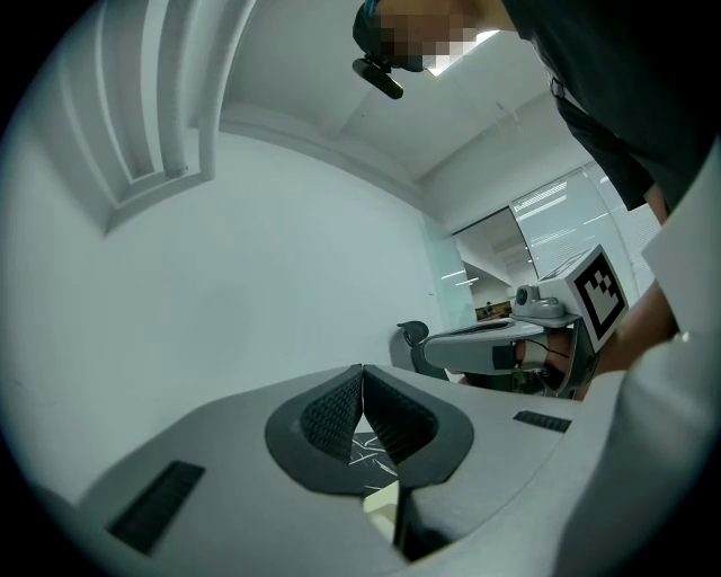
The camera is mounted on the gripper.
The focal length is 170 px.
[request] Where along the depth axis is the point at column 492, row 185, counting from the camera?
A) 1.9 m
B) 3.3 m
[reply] A)
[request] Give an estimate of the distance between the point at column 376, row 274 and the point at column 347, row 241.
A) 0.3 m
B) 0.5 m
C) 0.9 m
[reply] A)
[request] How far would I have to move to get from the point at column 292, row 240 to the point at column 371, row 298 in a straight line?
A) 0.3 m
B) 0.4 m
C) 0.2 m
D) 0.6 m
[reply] D)
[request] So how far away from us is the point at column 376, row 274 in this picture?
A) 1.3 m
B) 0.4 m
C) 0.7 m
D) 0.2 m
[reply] A)
